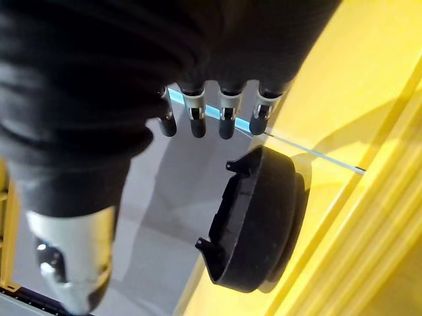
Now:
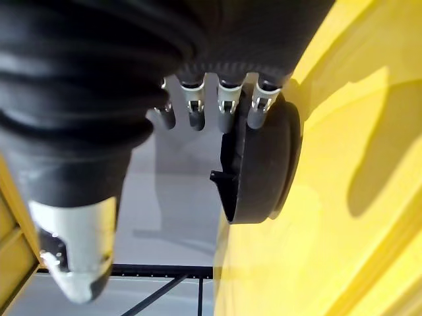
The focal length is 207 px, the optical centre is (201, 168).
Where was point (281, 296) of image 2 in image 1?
out of view
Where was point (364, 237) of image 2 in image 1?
out of view
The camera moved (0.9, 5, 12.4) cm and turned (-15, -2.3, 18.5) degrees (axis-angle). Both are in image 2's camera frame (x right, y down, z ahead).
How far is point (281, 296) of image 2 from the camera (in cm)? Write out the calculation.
Same point in image 1: out of view, so can't triangulate
Depth ≈ 21.2 cm
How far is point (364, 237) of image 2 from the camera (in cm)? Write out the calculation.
Same point in image 1: out of view, so can't triangulate
Depth ≈ 11.7 cm
